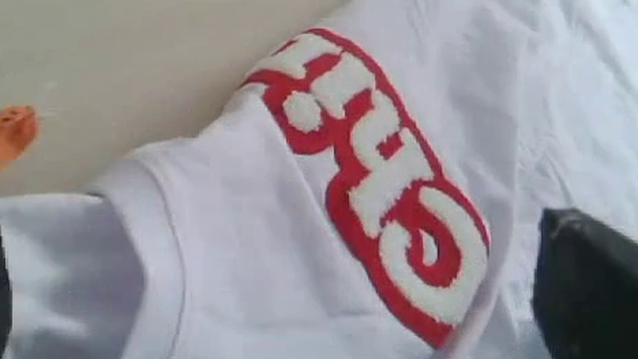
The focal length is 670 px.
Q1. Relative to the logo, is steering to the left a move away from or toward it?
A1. away from

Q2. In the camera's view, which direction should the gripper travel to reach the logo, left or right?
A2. right

